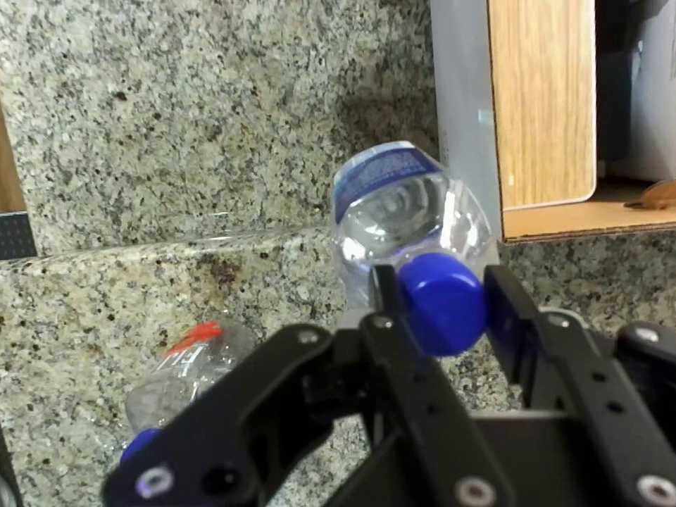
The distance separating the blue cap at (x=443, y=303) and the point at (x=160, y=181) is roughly 480 mm.
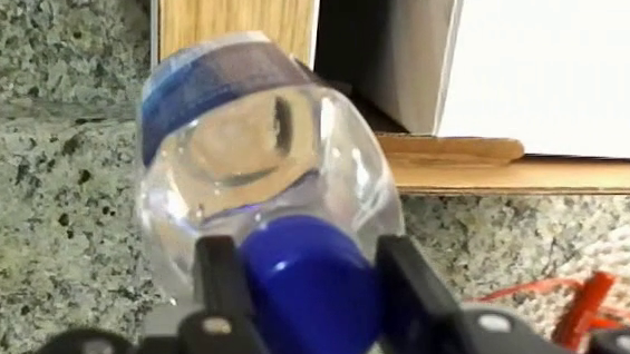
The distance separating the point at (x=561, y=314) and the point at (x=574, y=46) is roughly 252 mm.
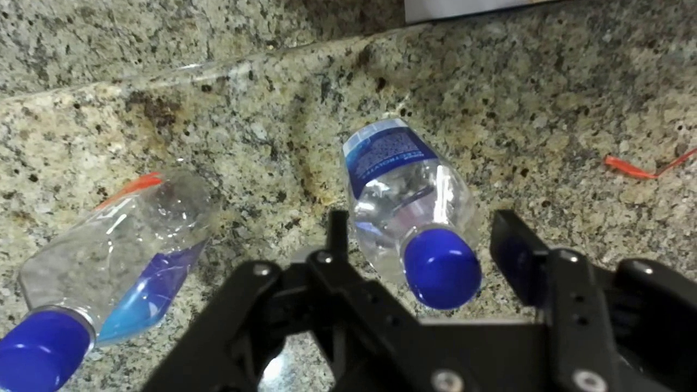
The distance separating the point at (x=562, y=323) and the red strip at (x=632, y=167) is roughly 335 mm.
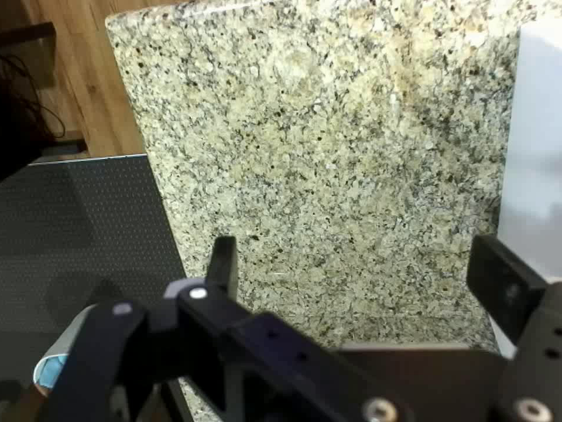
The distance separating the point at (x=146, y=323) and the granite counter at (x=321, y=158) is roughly 462 mm.
